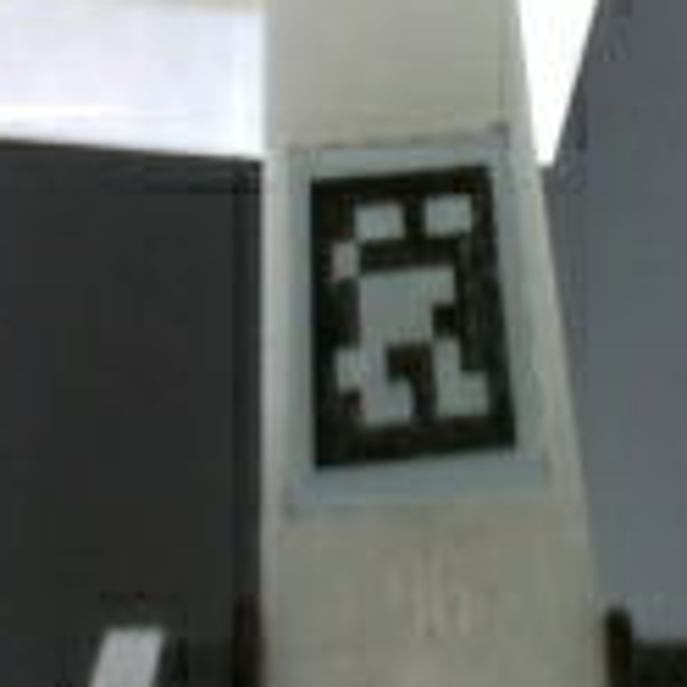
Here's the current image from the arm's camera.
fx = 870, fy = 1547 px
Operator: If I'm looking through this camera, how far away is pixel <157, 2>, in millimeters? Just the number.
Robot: 146
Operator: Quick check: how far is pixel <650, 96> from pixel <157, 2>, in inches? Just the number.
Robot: 4.4
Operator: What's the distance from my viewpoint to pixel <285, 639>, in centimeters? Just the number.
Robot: 7.7
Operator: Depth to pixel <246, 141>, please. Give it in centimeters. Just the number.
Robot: 15.9
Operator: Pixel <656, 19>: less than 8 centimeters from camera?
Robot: no
